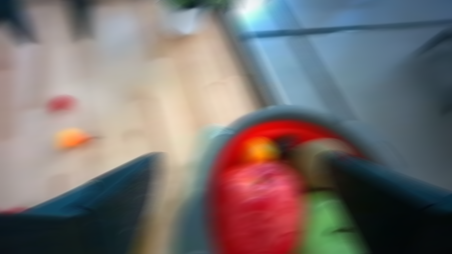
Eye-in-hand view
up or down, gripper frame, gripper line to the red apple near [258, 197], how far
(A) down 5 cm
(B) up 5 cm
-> A
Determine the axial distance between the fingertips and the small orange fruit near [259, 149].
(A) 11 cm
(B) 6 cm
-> A
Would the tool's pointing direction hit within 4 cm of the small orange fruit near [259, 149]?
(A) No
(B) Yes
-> A
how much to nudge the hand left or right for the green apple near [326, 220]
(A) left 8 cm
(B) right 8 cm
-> B
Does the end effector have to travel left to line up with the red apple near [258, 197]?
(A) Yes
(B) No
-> B
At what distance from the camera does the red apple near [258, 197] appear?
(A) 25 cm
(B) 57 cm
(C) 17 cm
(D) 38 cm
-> C
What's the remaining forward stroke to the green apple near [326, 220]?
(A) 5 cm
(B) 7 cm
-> B
